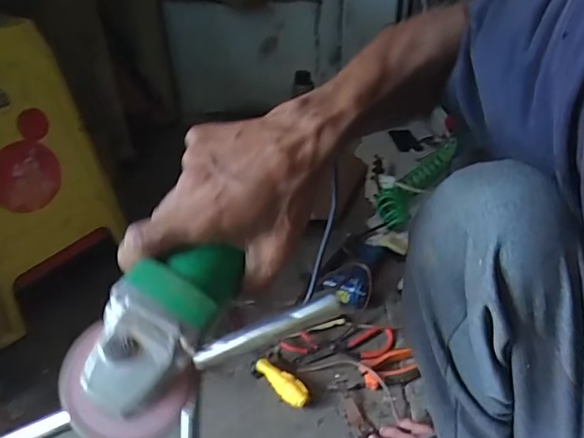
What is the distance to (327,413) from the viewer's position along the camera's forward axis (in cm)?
70.1

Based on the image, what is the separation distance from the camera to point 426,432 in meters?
0.631

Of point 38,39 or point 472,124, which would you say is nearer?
point 472,124

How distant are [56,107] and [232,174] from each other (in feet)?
1.936

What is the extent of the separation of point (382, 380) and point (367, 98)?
521mm

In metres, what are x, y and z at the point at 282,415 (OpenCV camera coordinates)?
(-0.015, 0.293, 0.701)

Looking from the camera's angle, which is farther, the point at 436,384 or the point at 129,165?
the point at 129,165

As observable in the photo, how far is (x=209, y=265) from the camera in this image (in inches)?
12.49

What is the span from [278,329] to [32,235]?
57.0cm

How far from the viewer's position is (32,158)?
0.760 meters

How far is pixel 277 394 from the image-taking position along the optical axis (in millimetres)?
722

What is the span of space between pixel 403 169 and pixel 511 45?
105.2 centimetres

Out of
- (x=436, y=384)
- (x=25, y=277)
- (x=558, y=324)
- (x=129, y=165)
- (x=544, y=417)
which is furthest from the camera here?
(x=129, y=165)

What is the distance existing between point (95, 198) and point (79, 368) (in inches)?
23.23

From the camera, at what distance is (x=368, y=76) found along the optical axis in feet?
1.168

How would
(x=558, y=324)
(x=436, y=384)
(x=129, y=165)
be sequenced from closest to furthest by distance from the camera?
(x=558, y=324)
(x=436, y=384)
(x=129, y=165)

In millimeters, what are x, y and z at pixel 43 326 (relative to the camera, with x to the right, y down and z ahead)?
(-433, 188, 816)

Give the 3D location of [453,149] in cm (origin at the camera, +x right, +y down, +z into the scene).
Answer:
(46.6, -20.2, 135.6)

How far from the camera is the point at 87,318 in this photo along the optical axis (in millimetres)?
860

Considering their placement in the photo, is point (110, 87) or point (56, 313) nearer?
point (56, 313)

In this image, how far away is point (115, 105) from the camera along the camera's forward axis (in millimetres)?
1180

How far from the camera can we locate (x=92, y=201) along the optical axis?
2.811 feet

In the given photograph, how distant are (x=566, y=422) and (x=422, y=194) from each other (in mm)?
822
